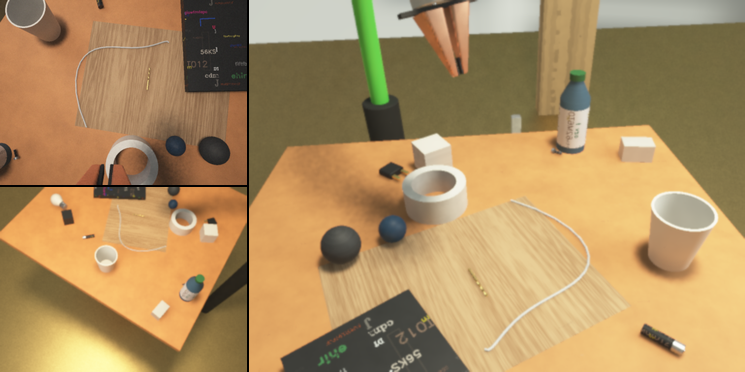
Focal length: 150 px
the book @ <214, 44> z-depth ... 34 cm
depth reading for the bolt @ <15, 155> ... 35 cm
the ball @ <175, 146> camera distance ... 30 cm
